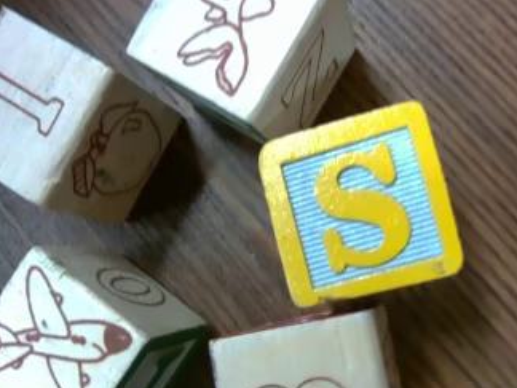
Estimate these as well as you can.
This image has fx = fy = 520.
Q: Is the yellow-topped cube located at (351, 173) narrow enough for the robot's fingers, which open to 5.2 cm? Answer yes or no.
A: Yes.
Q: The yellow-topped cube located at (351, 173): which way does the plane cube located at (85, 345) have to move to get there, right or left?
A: Right.
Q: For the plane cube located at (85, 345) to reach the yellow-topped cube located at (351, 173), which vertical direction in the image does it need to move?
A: Up.
